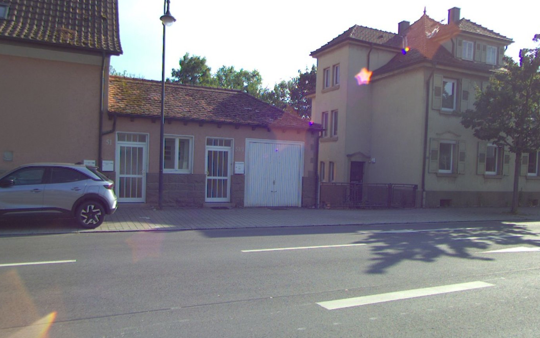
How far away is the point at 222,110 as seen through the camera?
1505 cm

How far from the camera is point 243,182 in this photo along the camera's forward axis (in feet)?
48.8

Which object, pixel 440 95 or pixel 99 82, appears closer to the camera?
pixel 99 82

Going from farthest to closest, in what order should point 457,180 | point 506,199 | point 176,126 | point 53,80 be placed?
1. point 506,199
2. point 457,180
3. point 176,126
4. point 53,80

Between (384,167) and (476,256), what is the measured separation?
12.9 m

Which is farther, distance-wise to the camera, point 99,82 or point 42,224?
point 99,82

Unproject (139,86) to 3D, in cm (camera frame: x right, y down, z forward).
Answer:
(-512, -309, 1480)

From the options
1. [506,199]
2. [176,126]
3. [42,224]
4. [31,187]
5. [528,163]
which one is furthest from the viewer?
[528,163]

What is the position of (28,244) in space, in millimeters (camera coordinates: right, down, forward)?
(-4760, 1435, 7239)

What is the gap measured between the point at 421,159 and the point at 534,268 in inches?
484

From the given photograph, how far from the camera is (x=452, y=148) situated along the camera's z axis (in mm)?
19872

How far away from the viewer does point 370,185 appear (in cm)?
2143

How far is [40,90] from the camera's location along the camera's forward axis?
11667 mm

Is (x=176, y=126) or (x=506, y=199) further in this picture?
(x=506, y=199)

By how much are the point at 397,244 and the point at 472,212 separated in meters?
9.58

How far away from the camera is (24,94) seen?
11.4 metres

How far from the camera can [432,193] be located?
19264mm

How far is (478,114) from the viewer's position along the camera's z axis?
17402mm

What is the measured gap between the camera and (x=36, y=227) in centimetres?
911

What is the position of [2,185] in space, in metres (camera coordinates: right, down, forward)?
(-6.21, 0.37, 8.49)

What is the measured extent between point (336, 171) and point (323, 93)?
4.51 meters

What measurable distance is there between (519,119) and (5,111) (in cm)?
2045

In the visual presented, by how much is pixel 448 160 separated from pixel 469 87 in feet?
11.9
